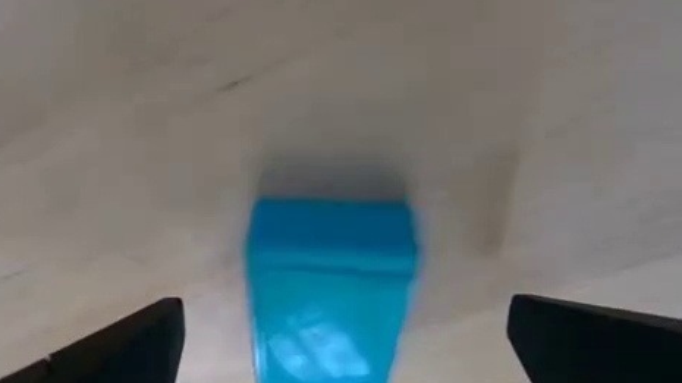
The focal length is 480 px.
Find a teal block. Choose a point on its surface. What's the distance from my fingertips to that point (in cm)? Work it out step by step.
Where the fingertips would meet: pixel (354, 319), depth ≈ 10.9 cm
Teal block: pixel (329, 301), depth ≈ 9.4 cm
Ahead = object depth - fingertip depth = 9.4 - 10.9 = -1.5 cm
Right of the fingertips ≈ -0.6 cm
Down from the fingertips ≈ -0.6 cm
Distance = √(ahead² + right² + down²) = √((-1.5)² + (-0.6)² + (-0.6)²) = 1.7 cm
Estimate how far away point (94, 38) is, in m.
0.079
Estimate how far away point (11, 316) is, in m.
0.132
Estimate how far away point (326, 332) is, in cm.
9.9
